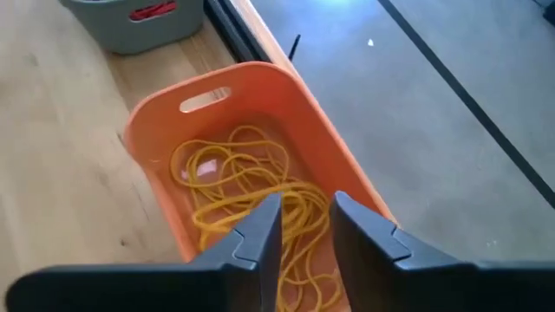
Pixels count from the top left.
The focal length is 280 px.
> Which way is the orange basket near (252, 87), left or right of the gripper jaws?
Left.
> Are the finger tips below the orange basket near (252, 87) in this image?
Yes.
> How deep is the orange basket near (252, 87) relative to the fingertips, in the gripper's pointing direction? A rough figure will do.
Around 4 inches.
